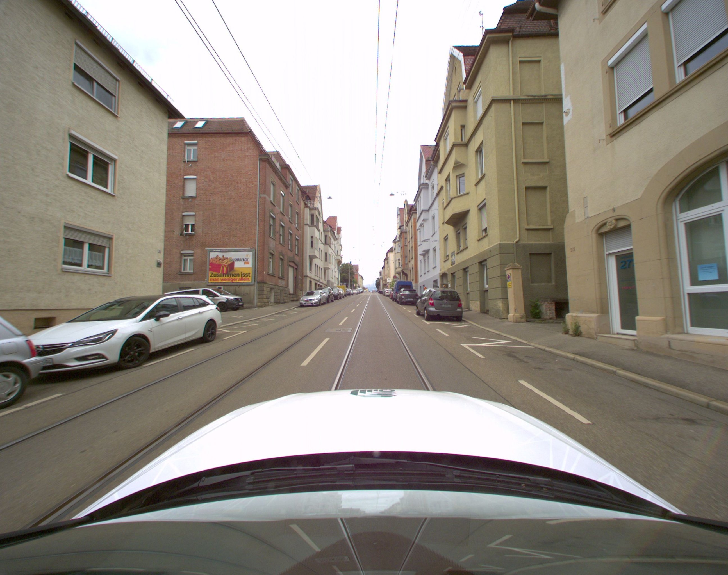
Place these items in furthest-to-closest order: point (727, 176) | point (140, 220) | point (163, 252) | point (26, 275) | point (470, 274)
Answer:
point (470, 274)
point (163, 252)
point (140, 220)
point (26, 275)
point (727, 176)

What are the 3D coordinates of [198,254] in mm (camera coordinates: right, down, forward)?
(-14072, -2594, 22548)

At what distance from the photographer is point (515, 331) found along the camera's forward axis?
9.56 m

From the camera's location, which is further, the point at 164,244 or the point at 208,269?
the point at 208,269

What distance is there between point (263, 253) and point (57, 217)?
14783mm

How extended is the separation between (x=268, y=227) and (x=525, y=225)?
19.2 m

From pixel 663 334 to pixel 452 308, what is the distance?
7.54 metres

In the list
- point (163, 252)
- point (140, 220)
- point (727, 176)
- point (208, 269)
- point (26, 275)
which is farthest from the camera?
point (208, 269)

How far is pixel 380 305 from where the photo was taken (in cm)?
2434

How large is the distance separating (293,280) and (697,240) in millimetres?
29824

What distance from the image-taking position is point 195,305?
7.86 meters

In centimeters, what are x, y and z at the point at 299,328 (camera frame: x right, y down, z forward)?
(-265, 160, 1036)

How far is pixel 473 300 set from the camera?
53.4 feet

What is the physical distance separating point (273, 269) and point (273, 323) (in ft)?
43.6

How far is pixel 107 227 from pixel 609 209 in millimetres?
15127

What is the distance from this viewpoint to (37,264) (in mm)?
7251

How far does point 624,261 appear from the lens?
7.06 meters

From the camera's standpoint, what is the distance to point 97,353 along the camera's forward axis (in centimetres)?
501

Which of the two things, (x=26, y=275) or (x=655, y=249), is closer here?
(x=655, y=249)

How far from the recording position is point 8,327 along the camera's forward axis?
384cm

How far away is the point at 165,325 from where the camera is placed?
641 cm

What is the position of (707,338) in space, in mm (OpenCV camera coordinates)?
(6083, 934, 4897)
